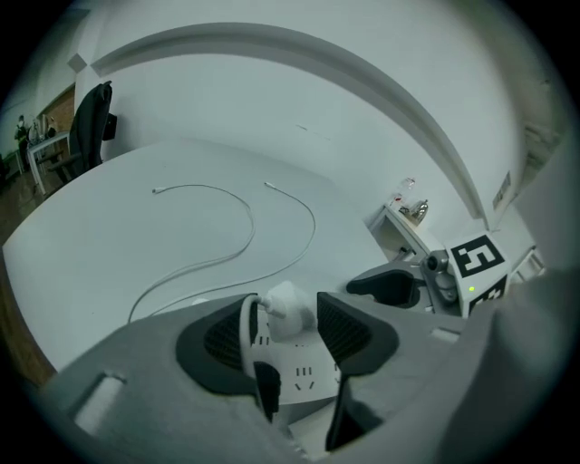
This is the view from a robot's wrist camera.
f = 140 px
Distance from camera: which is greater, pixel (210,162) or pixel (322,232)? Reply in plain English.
Pixel (210,162) is further.
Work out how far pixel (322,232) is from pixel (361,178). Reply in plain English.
Around 836 mm.
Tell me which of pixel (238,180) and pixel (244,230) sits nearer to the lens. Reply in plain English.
Pixel (244,230), it seems.
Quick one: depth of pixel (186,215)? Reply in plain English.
I'd say 225 mm.
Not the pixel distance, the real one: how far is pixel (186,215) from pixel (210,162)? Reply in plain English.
Approximately 328 mm.
